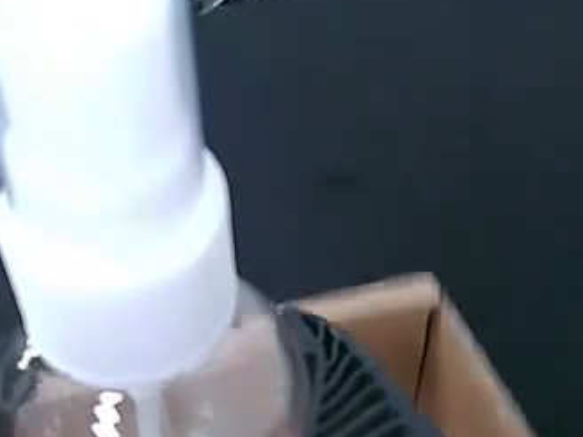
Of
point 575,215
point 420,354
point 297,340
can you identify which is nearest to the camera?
point 297,340

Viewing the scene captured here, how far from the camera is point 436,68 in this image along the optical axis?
0.955 feet

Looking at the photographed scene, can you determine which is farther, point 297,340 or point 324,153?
point 324,153

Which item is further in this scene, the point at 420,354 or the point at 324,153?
the point at 324,153

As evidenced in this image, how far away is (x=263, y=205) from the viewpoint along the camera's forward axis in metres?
0.25

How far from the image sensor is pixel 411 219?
0.24 metres

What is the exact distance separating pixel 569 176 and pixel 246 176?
9.7 centimetres

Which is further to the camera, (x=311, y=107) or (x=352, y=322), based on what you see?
(x=311, y=107)

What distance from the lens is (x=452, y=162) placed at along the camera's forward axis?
0.850 feet

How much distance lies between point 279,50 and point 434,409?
6.47 inches

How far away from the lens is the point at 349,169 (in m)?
0.26

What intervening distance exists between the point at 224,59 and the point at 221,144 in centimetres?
4.6

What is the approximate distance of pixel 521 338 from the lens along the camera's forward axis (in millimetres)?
215

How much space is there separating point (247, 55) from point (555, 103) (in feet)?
0.35

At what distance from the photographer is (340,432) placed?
0.10 meters

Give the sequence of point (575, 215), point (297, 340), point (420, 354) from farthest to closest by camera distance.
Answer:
point (575, 215) → point (420, 354) → point (297, 340)

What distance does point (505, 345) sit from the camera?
0.698 feet

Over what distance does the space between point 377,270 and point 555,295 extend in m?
0.05

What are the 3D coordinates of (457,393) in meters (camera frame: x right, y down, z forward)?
(0.033, 0.035, 0.165)

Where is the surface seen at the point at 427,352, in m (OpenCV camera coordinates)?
(0.028, 0.028, 0.174)

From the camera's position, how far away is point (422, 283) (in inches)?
6.51

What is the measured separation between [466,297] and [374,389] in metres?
0.12

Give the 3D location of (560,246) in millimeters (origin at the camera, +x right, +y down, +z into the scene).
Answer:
(74, 8, 235)
